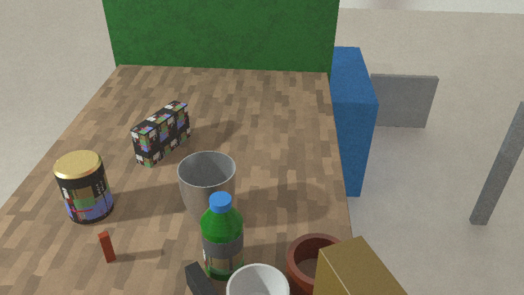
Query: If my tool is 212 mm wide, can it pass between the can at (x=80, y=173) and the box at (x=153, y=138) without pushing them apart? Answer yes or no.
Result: no
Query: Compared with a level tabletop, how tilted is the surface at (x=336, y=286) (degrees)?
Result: 90
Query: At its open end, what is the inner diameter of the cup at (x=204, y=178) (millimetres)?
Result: 90
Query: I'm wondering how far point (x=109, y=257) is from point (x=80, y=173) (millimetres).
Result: 137
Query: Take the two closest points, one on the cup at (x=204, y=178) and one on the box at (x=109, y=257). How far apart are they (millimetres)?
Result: 123
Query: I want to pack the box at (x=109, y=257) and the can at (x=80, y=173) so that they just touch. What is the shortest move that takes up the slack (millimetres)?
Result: 79
